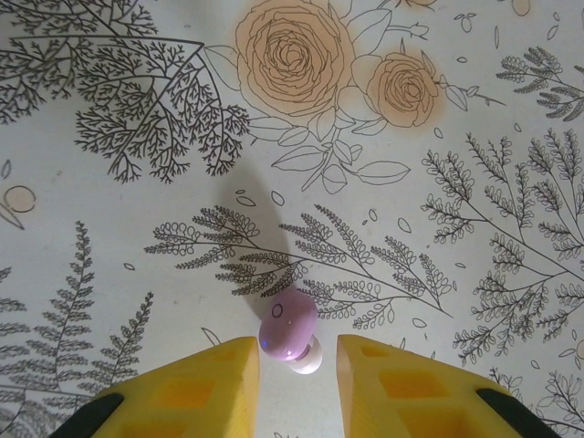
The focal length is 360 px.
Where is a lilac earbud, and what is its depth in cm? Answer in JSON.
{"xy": [288, 341], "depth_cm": 10.5}
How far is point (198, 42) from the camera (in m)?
0.108
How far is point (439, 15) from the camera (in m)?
0.130
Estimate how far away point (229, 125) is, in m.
0.111
